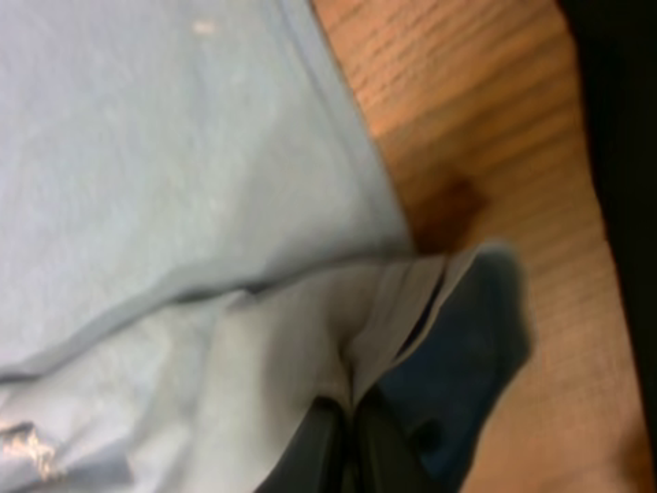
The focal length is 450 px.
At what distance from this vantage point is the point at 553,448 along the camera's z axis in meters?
0.18

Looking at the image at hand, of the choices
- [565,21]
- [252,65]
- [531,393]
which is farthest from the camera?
[531,393]

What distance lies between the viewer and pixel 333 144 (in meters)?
0.15

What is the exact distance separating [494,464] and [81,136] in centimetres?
21.5

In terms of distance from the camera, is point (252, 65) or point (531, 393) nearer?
point (252, 65)

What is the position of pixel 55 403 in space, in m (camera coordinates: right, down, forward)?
(-0.125, 0.072, 0.209)

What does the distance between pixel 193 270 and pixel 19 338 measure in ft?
0.31

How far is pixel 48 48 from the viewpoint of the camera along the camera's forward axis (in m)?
0.16

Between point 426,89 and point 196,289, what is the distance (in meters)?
0.12

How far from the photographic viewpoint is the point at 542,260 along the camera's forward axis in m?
0.15

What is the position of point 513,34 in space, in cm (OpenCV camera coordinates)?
(5.6, -6.4, 13.1)

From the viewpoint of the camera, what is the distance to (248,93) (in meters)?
0.15

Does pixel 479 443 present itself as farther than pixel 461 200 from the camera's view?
Yes

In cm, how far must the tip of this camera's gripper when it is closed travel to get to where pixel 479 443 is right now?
12.1

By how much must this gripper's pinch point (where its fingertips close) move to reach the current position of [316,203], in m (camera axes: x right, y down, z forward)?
(-0.008, -0.050, 0.069)

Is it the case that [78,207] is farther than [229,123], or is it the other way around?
[78,207]

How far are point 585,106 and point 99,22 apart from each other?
16.1cm

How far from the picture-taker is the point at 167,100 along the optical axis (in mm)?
159

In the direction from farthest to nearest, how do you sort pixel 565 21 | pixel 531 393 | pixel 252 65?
pixel 531 393
pixel 252 65
pixel 565 21

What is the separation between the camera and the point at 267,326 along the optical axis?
168mm

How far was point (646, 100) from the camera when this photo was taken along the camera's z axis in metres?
0.12

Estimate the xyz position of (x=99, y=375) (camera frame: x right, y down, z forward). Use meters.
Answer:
(-0.102, 0.058, 0.202)

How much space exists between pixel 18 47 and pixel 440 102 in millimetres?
148

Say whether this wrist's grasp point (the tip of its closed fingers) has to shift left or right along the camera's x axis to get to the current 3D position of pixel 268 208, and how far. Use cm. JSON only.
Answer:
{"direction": "left", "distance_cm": 2.6}

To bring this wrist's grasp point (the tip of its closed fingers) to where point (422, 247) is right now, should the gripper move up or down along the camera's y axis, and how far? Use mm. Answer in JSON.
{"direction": "up", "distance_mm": 34}

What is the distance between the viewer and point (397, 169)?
15.3cm

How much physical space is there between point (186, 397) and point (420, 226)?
0.406 ft
